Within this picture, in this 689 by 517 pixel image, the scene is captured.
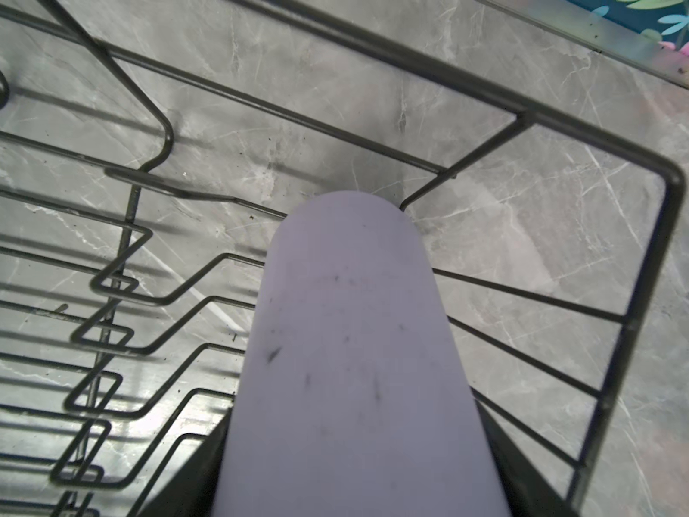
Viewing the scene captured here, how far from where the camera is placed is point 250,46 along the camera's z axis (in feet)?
0.55

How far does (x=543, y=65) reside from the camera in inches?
7.68

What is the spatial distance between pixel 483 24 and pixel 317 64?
0.377 feet

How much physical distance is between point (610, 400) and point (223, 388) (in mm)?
197

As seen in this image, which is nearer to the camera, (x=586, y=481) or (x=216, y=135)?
(x=586, y=481)

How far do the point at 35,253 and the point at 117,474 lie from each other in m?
0.14

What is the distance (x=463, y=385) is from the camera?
7.8 cm

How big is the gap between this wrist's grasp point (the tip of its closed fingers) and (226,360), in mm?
123

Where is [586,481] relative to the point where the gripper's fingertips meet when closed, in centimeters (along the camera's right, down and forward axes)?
(8.4, 2.7, 0.7)

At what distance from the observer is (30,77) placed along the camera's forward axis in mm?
156

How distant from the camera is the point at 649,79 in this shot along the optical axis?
20.7cm

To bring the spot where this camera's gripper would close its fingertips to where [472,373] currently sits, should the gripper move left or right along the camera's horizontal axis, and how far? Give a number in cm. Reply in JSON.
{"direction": "right", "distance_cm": 9.6}

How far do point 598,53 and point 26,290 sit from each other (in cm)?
41.8

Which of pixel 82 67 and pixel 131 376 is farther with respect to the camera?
pixel 131 376

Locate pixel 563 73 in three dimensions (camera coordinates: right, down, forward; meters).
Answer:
(0.156, -0.124, 0.198)

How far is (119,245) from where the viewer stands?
0.567 ft

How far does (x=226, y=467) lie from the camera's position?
0.219 ft

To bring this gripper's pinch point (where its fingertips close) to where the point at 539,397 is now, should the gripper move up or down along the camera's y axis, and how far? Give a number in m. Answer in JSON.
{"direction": "down", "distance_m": 0.058}

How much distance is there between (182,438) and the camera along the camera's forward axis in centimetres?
7.5

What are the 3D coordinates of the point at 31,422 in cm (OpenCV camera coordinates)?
(-18.4, 9.0, 18.0)

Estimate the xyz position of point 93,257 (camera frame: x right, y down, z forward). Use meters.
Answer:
(-0.145, -0.001, 0.172)

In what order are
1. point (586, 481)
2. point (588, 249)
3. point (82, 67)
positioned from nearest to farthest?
1. point (586, 481)
2. point (82, 67)
3. point (588, 249)

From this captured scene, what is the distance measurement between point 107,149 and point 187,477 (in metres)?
0.17

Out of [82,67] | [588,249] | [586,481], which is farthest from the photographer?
[588,249]

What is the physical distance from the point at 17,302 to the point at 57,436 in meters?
0.08

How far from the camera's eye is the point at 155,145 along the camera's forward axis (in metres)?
0.17

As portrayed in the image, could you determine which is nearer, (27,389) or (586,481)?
(586,481)
